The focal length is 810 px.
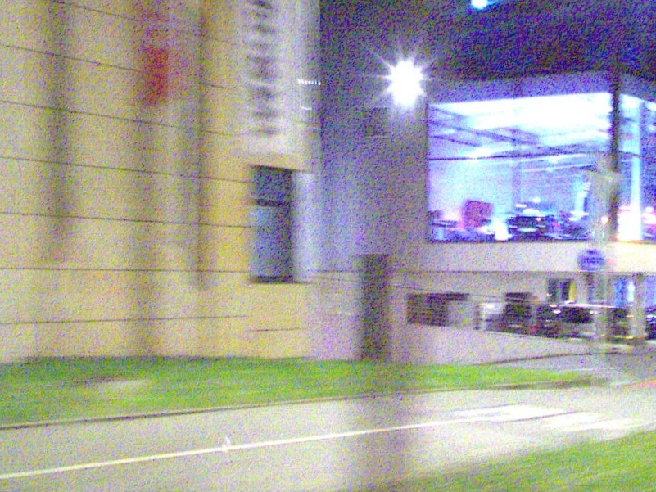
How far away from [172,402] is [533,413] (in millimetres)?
4356

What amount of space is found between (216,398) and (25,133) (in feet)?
19.9

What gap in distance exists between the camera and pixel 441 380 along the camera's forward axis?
1250 cm

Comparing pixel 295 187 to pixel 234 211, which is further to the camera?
pixel 295 187

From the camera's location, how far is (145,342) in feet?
47.2

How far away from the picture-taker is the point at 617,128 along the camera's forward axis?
91.7ft

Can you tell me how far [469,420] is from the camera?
30.2 ft

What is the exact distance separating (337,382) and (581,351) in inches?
533

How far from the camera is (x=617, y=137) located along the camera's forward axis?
27920 mm

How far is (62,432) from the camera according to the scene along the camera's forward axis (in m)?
7.34

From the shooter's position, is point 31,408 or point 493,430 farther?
point 493,430

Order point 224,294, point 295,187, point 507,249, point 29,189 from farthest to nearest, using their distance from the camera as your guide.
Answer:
point 295,187
point 507,249
point 224,294
point 29,189

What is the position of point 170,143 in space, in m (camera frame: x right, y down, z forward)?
(-2.91, -1.81, 14.93)

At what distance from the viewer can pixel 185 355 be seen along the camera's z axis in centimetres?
1307

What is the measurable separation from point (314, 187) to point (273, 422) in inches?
888

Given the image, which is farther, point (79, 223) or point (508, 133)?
point (508, 133)

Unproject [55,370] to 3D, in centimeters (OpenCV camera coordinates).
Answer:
(-320, 140, 921)

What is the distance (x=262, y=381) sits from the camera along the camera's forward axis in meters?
10.5

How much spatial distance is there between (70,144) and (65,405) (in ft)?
20.9

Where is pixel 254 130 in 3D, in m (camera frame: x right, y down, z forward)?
(-1.24, -1.82, 13.51)

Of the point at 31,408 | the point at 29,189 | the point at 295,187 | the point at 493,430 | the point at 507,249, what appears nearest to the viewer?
the point at 31,408

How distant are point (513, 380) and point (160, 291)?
20.8 feet

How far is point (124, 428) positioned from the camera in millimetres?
7701
